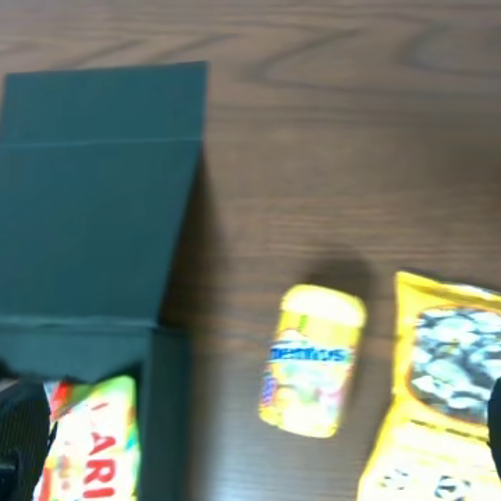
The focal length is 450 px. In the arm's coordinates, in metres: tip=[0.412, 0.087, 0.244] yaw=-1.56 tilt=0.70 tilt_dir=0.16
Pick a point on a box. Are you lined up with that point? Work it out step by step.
Box: at (25, 298)
Where the gripper would land, going straight down: (302, 386)
Offset right in the image ≈ -0.180 m
Offset up in the image ≈ 0.054 m
Image right, in the arm's axes = (cos(yaw), sin(yaw)) = (cos(-1.56), sin(-1.56)) = (0.011, -1.000)
Image up, in the arm's axes = (-sin(yaw), cos(yaw)) = (1.000, 0.011)
Move = offset right × image right + offset up × image up = -0.180 × (0.011, -1.000) + 0.054 × (1.000, 0.011) = (0.052, 0.181) m
New position = tip + move = (0.412, 0.087) + (0.052, 0.181) = (0.464, 0.268) m
Length of the move = √(0.052² + 0.181²) = 0.188 m
Lined up (within 0.02 m)? 0.188 ≥ 0.02, so no
